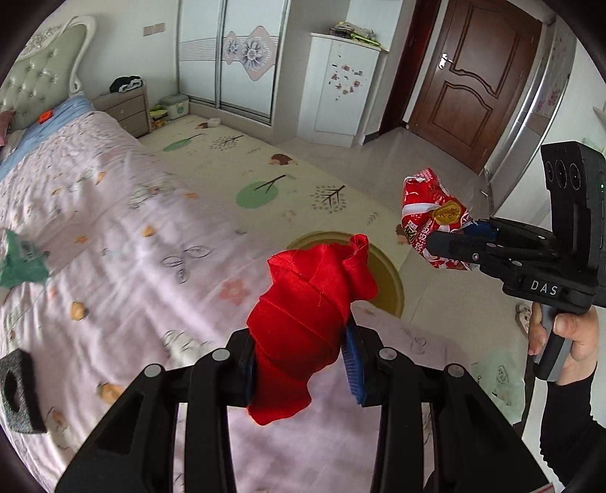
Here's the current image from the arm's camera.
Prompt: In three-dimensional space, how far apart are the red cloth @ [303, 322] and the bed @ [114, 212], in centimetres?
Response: Around 22.3 centimetres.

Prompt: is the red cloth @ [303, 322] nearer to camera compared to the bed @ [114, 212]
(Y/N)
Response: Y.

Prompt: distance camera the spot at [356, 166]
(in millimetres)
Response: Around 1328 millimetres.

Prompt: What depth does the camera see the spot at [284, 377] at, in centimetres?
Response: Around 7.5 centimetres.

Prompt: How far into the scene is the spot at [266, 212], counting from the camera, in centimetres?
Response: Around 94.6 centimetres.

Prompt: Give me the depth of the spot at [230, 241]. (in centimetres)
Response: Around 17.5 centimetres.

